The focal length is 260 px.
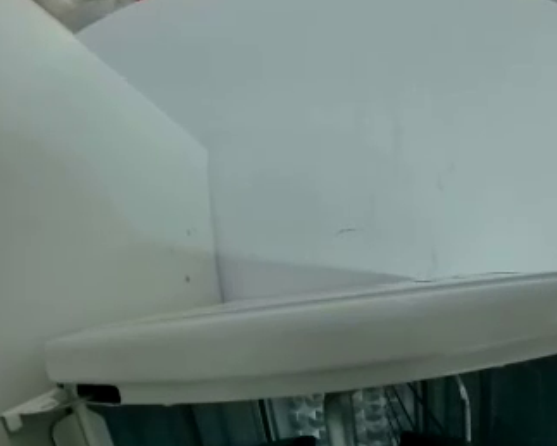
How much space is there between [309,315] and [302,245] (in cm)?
24.9

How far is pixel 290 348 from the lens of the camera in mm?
63

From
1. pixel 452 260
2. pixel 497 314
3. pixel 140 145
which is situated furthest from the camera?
pixel 452 260

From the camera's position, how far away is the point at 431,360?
55mm

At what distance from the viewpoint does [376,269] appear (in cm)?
29.1

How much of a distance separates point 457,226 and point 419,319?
29.2cm

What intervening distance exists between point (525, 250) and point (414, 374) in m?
0.354

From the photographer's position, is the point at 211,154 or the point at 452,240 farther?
the point at 211,154

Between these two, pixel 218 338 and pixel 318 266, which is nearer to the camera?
pixel 218 338

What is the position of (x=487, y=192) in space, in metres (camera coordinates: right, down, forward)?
(0.265, -0.059, 0.282)

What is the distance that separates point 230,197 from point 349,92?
0.662ft

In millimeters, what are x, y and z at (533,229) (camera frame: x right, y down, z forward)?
(344, -17, 259)

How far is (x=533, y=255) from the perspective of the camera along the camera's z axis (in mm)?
252

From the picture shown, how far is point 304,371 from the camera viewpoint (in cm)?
6.2

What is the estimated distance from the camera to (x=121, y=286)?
173mm

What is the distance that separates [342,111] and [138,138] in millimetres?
232

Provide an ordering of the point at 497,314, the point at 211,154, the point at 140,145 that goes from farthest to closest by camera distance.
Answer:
the point at 211,154
the point at 140,145
the point at 497,314

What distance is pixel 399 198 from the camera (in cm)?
30.1

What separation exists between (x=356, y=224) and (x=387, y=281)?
0.079 meters

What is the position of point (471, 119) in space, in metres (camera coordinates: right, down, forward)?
(0.249, -0.162, 0.304)

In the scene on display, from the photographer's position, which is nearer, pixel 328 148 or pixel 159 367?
pixel 159 367

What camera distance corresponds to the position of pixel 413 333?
0.186 feet

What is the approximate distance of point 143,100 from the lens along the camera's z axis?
0.231m
